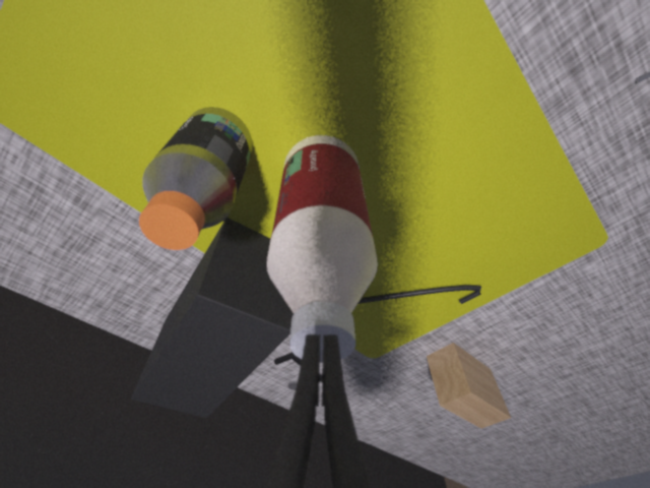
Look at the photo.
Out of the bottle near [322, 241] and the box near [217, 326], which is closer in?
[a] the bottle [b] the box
[a] the bottle
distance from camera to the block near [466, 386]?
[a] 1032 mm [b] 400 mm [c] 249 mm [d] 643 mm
[b] 400 mm
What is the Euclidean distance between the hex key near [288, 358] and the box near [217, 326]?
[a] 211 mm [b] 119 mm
[a] 211 mm
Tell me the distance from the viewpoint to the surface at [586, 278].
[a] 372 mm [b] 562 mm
[a] 372 mm
